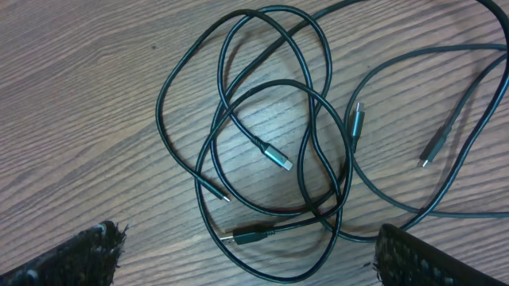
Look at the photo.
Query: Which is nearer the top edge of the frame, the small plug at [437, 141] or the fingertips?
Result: The small plug at [437, 141]
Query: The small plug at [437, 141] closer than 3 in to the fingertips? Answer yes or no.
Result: No
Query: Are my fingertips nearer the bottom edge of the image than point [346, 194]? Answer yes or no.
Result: Yes
